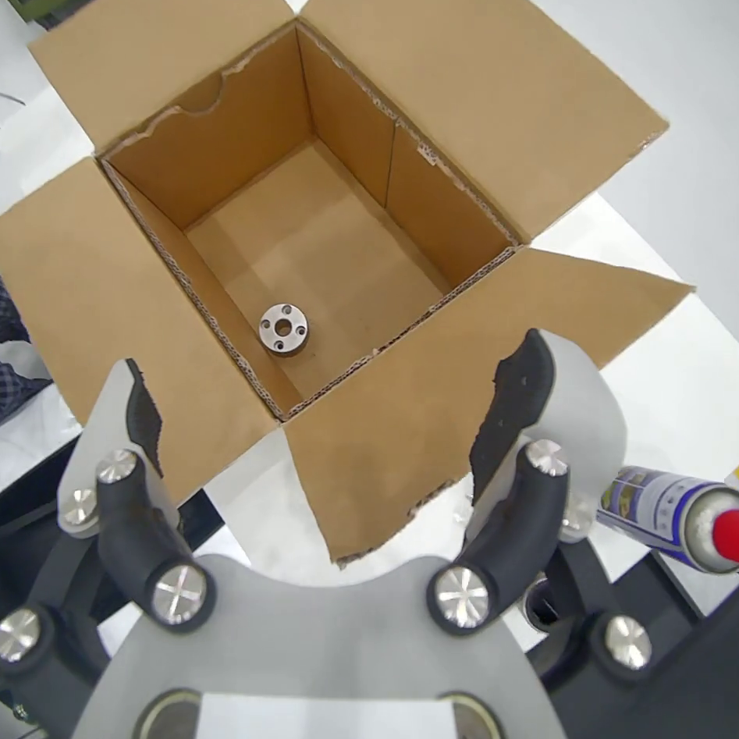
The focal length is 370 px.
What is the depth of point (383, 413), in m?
0.24
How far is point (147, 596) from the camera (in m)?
0.06
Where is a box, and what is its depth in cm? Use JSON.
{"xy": [240, 136], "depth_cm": 41.7}
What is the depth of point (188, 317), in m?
0.30
